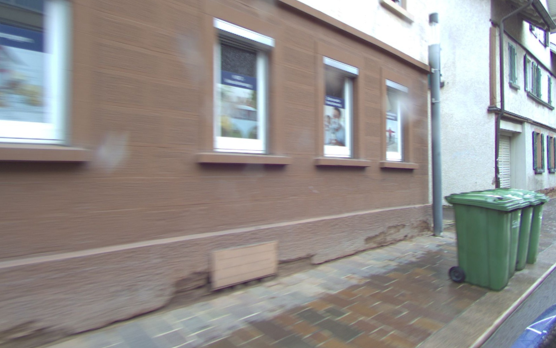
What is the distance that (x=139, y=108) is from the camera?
122 inches

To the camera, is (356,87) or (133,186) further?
(356,87)

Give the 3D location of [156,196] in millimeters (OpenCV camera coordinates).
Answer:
(-1186, 213, 3222)

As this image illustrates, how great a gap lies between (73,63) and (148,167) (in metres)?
1.05

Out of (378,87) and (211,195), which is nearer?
(211,195)

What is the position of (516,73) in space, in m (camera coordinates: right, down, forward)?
(8.35, -3.40, 11.74)

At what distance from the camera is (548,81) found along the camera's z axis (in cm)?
1527

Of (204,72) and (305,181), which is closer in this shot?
(204,72)

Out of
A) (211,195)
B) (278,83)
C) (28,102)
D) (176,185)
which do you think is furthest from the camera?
(278,83)

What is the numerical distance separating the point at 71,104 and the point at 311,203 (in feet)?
10.2

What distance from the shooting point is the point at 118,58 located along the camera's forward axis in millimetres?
2948

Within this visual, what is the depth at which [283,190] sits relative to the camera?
14.2 feet

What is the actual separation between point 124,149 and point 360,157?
369cm

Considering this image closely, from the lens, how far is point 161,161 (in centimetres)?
323

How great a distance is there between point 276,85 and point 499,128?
9141 millimetres

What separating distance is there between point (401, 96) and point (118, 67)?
5.48 metres

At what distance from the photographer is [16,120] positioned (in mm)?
2669

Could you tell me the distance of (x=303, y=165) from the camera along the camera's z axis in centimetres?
459

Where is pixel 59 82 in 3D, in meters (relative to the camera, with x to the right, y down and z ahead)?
(-1.90, -0.76, 2.83)

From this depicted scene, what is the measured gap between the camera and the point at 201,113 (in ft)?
11.6

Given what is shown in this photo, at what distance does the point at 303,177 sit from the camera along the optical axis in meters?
4.61

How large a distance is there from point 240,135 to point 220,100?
0.48 m

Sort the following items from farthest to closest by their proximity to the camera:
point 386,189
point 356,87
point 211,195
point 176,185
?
1. point 386,189
2. point 356,87
3. point 211,195
4. point 176,185
